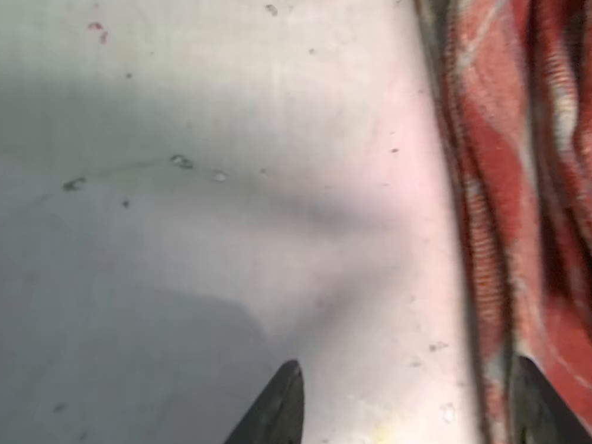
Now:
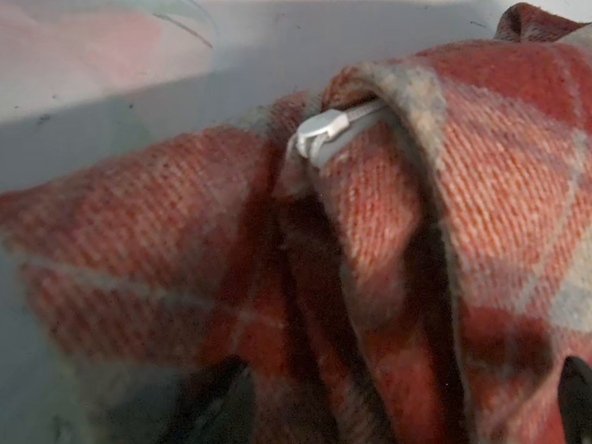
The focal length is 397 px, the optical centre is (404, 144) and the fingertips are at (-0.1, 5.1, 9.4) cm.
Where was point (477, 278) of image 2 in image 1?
out of view
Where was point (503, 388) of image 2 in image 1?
out of view
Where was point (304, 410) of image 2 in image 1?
[521, 57]
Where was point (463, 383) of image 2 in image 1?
out of view
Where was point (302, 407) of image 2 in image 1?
[520, 55]
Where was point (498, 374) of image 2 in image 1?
out of view
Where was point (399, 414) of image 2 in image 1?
out of view
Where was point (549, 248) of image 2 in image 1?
out of view
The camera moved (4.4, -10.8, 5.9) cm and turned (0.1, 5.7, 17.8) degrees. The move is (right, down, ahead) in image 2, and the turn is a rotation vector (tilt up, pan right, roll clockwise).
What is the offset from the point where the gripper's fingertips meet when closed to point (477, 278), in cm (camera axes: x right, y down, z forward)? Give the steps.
Same point in image 1: out of view, so can't triangulate
Depth by eye ≈ 8.0 cm
Right of the camera ≈ 1.5 cm
Down from the camera ≈ 2.5 cm
From the fingertips = (right, down, depth) − fingertips = (1.5, 2.5, 8.0) − (-0.1, 5.1, 9.4) = (1.6, -2.6, -1.4) cm
Between the fingers? no
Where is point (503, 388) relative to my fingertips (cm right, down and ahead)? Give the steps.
Same point in image 1: out of view, so can't triangulate
Depth by eye ≈ 8.7 cm
Right of the camera ≈ 2.2 cm
Down from the camera ≈ 5.0 cm
From the fingertips = (right, down, depth) − fingertips = (2.2, 5.0, 8.7) − (-0.1, 5.1, 9.4) = (2.3, -0.1, -0.7) cm
Between the fingers? maybe
